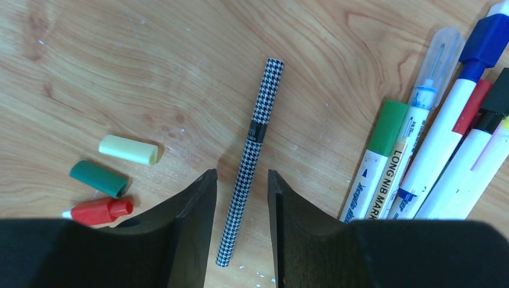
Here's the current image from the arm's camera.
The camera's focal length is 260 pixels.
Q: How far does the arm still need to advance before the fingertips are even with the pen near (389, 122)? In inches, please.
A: 0.8 inches
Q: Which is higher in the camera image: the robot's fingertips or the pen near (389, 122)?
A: the pen near (389, 122)
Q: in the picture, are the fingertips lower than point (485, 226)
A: no
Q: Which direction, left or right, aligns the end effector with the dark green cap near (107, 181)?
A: left
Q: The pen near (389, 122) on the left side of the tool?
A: no
